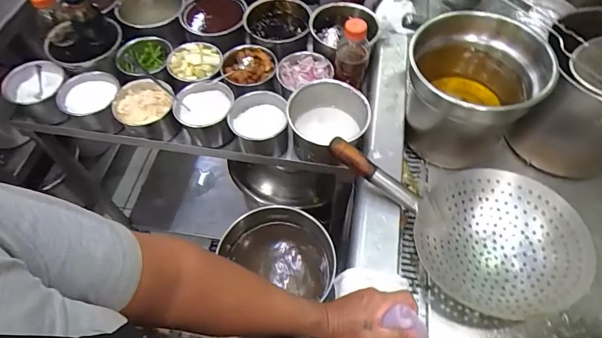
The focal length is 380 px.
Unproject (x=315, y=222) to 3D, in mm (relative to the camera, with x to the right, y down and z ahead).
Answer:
(36, 127, 912)

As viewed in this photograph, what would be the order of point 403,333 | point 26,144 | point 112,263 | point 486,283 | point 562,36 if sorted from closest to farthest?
point 112,263 → point 403,333 → point 486,283 → point 562,36 → point 26,144

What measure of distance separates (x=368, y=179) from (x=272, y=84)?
12.48 inches

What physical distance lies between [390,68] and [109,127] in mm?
628

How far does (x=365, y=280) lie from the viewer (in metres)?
0.621

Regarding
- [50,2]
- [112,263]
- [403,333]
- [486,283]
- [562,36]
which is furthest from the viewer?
[50,2]

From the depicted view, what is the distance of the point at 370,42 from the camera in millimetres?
836

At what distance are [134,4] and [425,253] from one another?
2.938 ft

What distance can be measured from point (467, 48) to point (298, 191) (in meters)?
0.523

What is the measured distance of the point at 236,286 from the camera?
0.444m

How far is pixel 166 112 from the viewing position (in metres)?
0.796

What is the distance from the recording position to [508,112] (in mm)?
600

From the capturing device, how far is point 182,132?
844 millimetres

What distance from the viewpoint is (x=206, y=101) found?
2.608ft

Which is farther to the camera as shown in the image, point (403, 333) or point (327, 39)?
point (327, 39)

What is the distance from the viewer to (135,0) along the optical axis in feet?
3.136

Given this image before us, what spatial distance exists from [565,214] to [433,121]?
0.264m

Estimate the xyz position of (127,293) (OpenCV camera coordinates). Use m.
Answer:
(-0.148, 0.106, 0.327)

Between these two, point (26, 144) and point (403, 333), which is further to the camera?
point (26, 144)

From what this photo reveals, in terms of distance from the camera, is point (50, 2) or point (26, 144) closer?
point (50, 2)

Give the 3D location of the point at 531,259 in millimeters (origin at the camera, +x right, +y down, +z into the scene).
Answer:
(375, 148, 626)

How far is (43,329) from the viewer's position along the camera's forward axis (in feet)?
0.757

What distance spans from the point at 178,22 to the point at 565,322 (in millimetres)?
985
